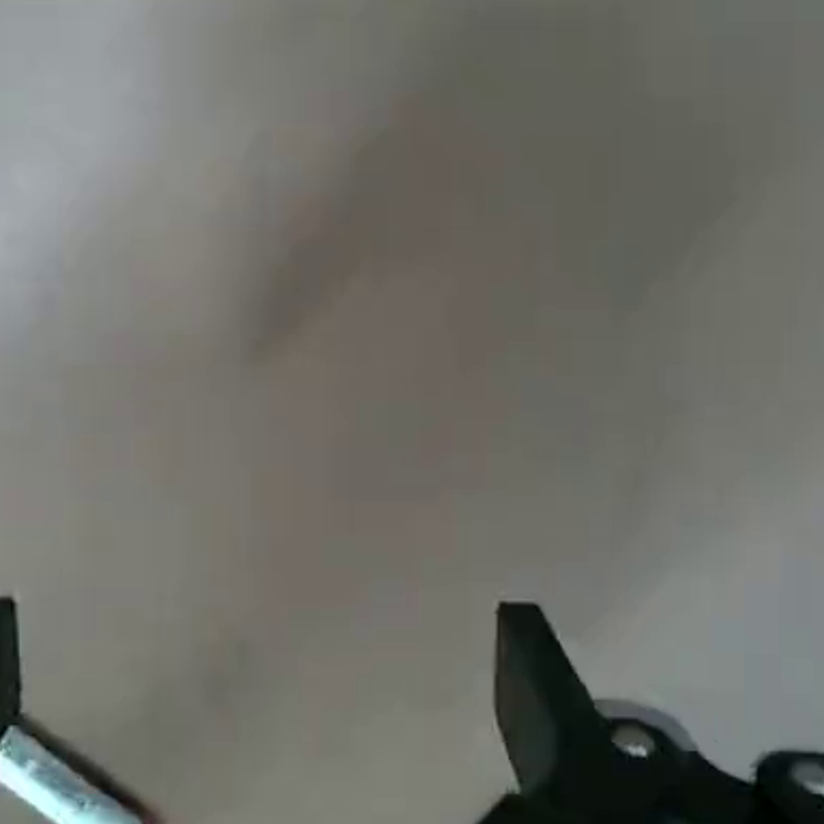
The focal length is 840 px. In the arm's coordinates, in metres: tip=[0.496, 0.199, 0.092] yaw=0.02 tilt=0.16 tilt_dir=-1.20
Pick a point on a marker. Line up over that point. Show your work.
Marker: at (56, 788)
Where the gripper would land: (266, 430)
Gap right in the image ≈ -0.073 m
Gap up in the image ≈ -0.125 m
Image right, in the arm's axes = (cos(yaw), sin(yaw)) = (cos(0.02), sin(0.02)) = (1.000, 0.020)
Image up, in the arm's axes = (-sin(yaw), cos(yaw)) = (-0.020, 1.000)
Move = gap right × image right + gap up × image up = -0.073 × (1.000, 0.020) + (-0.125) × (-0.020, 1.000) = (-0.070, -0.126) m
Goal = tip + move = (0.496, 0.199) + (-0.070, -0.126) = (0.426, 0.073) m
Length of the move = √((-0.070)² + (-0.126)²) = 0.144 m
Lined up already (within 0.02 m)? 0.144 ≥ 0.02, so no
